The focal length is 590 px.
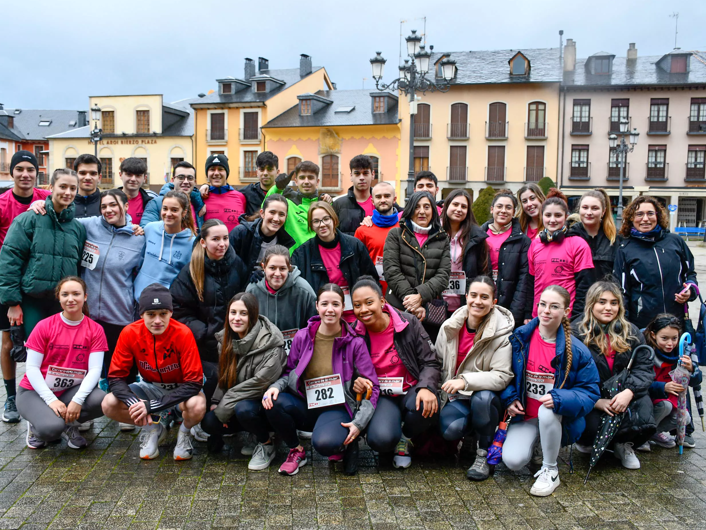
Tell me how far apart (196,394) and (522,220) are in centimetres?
365

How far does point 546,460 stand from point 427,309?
1.58 meters

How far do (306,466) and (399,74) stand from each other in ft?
61.6

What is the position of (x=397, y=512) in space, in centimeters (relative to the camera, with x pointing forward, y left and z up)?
(358, -27, -150)

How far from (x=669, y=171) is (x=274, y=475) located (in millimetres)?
39491

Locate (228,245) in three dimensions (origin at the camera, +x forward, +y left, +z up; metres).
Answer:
(4.92, 1.04, 0.17)

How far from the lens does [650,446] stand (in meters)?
4.77

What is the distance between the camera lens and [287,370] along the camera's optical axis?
4527mm

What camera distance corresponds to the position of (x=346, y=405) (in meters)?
4.32

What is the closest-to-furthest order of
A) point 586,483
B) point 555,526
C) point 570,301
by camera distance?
point 555,526
point 586,483
point 570,301

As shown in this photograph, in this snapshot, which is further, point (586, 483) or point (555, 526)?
point (586, 483)

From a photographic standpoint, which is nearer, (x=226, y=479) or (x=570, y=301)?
(x=226, y=479)

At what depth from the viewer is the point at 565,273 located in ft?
16.7

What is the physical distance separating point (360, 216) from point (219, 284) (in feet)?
6.13

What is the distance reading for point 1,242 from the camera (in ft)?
17.0

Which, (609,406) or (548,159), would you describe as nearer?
(609,406)

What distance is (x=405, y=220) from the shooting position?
5309mm

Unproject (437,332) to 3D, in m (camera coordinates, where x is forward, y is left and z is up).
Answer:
(5.20, -0.74, -0.59)

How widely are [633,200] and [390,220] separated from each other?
2165mm

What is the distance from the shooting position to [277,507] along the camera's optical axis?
3627mm

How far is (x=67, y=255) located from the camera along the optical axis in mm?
4912

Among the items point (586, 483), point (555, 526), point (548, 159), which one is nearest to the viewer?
point (555, 526)

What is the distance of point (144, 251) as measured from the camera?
517 centimetres
